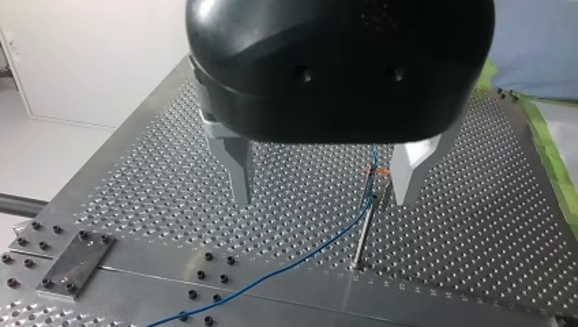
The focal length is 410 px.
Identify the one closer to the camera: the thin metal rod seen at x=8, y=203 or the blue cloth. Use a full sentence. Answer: Of the thin metal rod seen at x=8, y=203 and the blue cloth, the shallower in depth is the thin metal rod.
